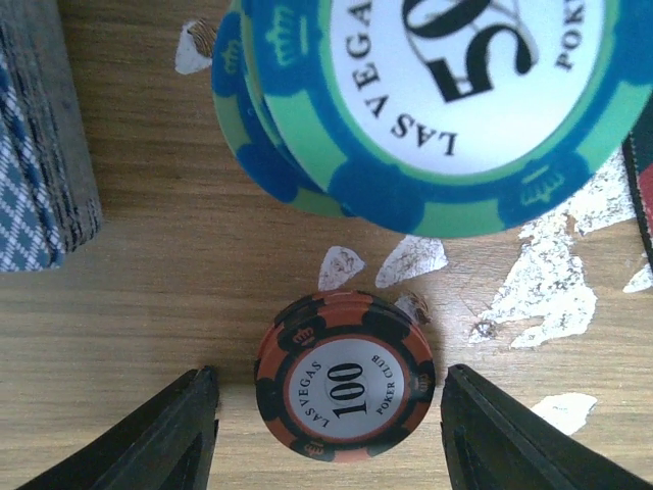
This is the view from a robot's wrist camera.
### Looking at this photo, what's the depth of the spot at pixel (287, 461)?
0.105 m.

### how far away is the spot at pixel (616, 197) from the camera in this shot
0.090 m.

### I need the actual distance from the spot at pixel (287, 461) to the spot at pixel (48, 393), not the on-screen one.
0.060 m.

